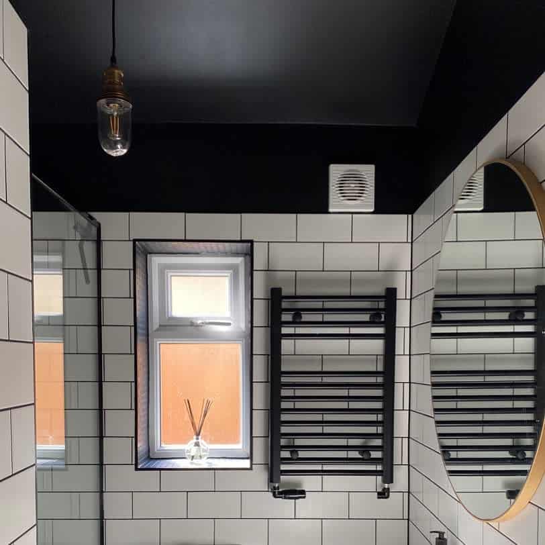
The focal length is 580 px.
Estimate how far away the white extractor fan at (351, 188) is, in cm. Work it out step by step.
Edge pixels: (351, 164), (351, 212)
Physical size ≈ 19.4 cm
Size in the image = 212 - 164 = 48 px
Distance = focal length * physical size / size in the image = 580 * 19.4 / 48 = 234.4 cm
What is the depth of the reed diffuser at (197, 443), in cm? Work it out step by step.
Edge pixels: (204, 399), (203, 464)
Physical size ≈ 28.0 cm
Size in the image = sqrt((204 - 203)^2 + (464 - 399)^2) = 65 px
Distance = focal length * physical size / size in the image = 580 * 28.0 / 65 = 249.8 cm
